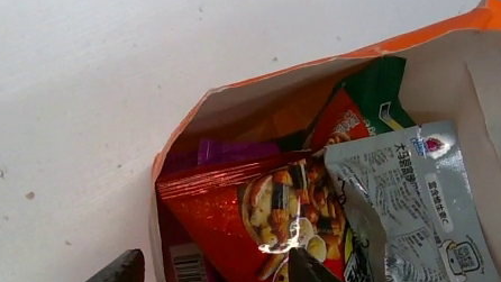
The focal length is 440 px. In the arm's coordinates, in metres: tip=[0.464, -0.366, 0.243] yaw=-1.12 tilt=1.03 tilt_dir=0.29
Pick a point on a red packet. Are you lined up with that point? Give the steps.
Red packet: at (256, 212)
Going straight down, the gripper lands at: (205, 253)
Offset right in the image ≈ 0.019 m
Offset up in the image ≈ 0.015 m
Image right, in the arm's axes = (cos(yaw), sin(yaw)) = (cos(-1.12), sin(-1.12)) = (0.436, -0.900)
Image up, in the arm's axes = (-sin(yaw), cos(yaw)) = (0.900, 0.436)
Move = offset right * image right + offset up * image up = 0.019 * (0.436, -0.900) + 0.015 * (0.900, 0.436) = (0.022, -0.011) m
Target = tip + move = (0.464, -0.366) + (0.022, -0.011) = (0.486, -0.377) m
Distance to move = sqrt(0.022^2 + (-0.011)^2) = 0.025 m
Lined up (within 0.02 m)? 0.025 >= 0.02, so no
